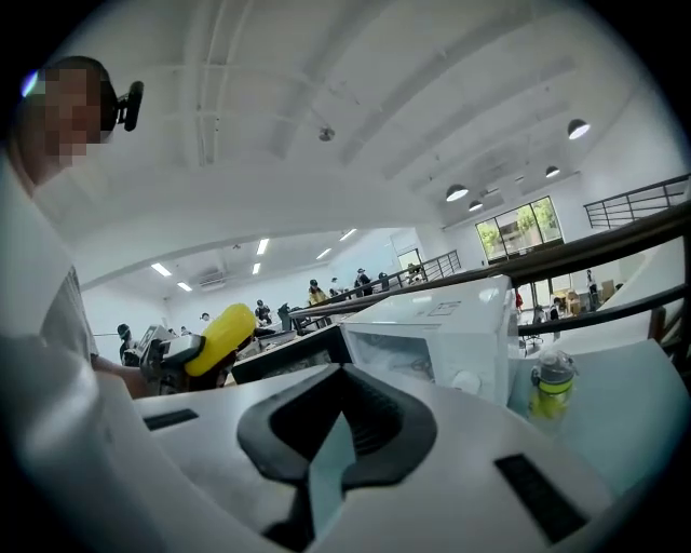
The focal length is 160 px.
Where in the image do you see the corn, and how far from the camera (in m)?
(221, 338), 0.185 m

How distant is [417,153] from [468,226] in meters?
3.946

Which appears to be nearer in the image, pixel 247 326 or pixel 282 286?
pixel 247 326

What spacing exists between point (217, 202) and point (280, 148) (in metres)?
1.410

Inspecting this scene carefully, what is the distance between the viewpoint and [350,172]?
3.300m

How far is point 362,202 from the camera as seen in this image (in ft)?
10.873

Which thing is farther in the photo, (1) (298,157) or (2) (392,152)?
(2) (392,152)

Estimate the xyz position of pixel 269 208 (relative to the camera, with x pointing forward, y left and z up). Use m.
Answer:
(2.109, 1.093, 1.018)

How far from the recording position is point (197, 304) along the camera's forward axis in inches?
177.68

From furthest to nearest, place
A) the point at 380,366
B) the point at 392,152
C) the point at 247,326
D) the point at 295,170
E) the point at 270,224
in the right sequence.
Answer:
the point at 392,152 > the point at 295,170 > the point at 270,224 > the point at 380,366 > the point at 247,326

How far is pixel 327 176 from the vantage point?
9.526ft

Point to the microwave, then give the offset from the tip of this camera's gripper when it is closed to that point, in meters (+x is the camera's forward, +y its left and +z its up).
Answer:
[437, 329], offset (0.115, -0.145, -0.022)

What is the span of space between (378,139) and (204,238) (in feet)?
11.465

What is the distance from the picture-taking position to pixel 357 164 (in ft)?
10.712

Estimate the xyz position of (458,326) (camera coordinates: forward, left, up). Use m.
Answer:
(0.194, -0.154, -0.064)

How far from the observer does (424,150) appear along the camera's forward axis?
10.037 feet

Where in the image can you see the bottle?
(553, 388)

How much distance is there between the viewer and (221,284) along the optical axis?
5133 mm

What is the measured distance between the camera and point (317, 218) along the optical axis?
101.41 inches

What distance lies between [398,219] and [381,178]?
3.984 ft
